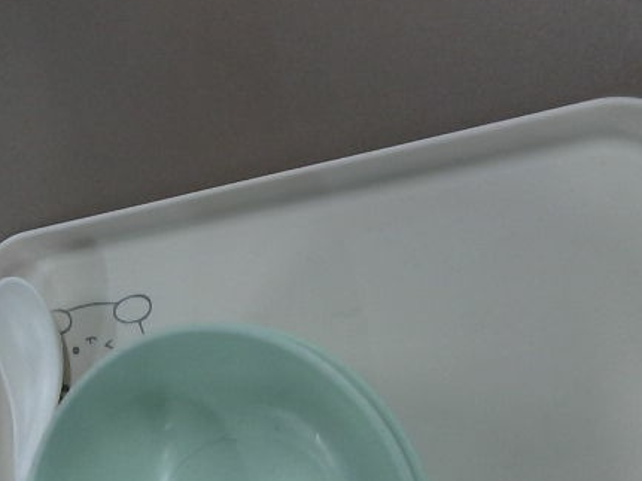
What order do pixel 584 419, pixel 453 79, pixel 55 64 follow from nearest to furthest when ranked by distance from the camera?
pixel 584 419
pixel 453 79
pixel 55 64

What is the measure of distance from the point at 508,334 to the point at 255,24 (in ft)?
0.537

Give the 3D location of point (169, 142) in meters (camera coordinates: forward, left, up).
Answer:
(0.300, 0.067, 0.043)

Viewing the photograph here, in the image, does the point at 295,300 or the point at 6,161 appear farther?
the point at 6,161

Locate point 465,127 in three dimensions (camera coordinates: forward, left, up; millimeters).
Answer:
(267, -54, 42)

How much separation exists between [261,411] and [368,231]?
0.263 ft

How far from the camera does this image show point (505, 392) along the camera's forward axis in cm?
24.9

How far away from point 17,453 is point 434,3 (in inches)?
10.09

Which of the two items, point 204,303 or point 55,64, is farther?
point 55,64

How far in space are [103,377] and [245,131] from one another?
0.401 feet

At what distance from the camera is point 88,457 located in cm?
23.1

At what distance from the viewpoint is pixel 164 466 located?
0.812ft

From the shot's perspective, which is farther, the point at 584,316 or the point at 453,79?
the point at 453,79

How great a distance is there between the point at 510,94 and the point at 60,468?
0.209m

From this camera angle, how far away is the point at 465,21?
0.893 feet

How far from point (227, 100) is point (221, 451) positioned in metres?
0.146

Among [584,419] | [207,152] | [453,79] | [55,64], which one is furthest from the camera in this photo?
[55,64]

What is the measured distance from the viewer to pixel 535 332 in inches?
9.81

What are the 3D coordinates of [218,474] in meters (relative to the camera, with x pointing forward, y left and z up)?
(0.249, 0.038, -0.087)

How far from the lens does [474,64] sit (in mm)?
269

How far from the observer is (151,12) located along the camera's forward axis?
31.2 cm

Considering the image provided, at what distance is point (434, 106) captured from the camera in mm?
271

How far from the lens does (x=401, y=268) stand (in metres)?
0.265
